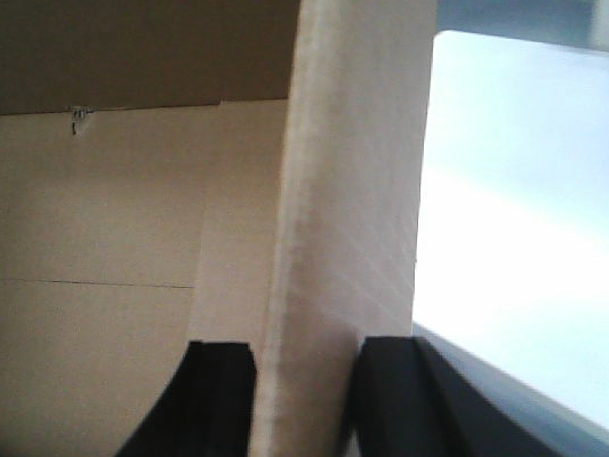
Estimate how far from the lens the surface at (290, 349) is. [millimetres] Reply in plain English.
Depth: 78 millimetres.
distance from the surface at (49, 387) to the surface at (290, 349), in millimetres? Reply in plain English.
Close to 336 millimetres.
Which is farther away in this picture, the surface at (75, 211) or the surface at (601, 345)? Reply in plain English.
The surface at (601, 345) is further.
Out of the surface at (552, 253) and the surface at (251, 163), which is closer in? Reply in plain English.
The surface at (251, 163), I think.
